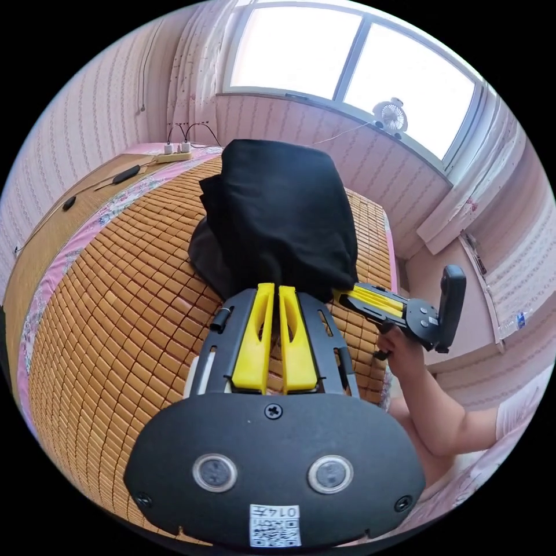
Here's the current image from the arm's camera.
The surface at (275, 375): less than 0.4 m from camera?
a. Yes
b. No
a

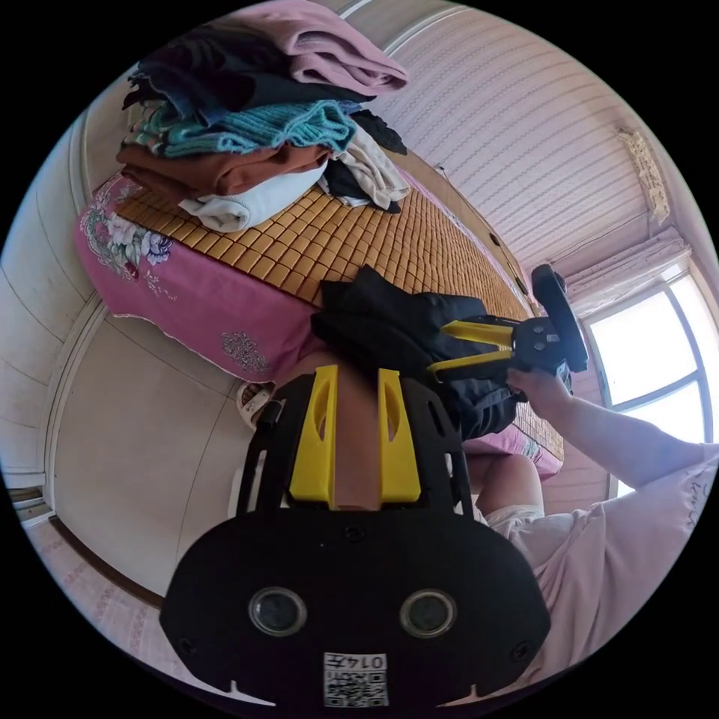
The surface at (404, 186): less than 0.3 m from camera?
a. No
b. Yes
a

